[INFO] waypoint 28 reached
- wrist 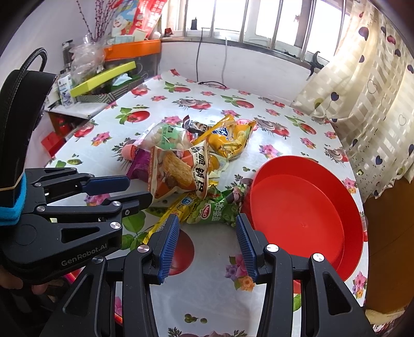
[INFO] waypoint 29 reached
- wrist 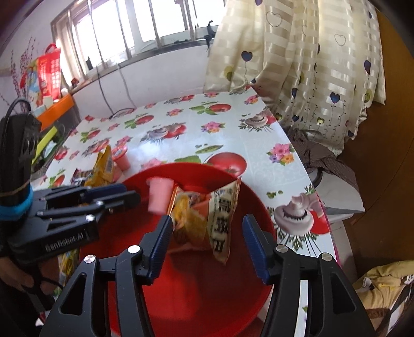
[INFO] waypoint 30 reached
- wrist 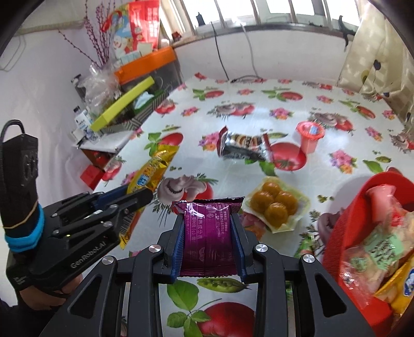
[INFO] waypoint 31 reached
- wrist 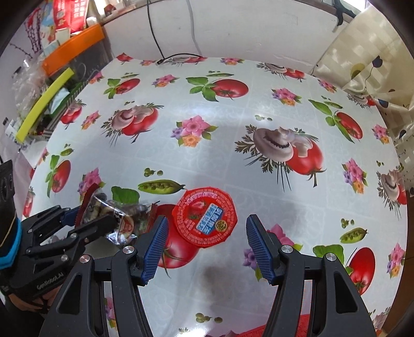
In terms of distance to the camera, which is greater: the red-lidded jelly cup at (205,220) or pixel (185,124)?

pixel (185,124)

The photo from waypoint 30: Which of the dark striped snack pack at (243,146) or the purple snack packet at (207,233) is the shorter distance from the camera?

the purple snack packet

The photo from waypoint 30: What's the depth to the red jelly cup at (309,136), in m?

0.191 m

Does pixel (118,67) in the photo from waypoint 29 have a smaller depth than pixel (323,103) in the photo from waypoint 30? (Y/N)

N

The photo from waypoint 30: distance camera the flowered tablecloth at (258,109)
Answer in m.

0.340 m

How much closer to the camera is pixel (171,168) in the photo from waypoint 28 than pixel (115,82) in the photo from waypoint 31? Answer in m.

0.127 m

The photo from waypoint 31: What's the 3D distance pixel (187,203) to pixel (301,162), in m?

0.148 m

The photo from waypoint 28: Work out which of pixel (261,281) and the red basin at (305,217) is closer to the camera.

pixel (261,281)

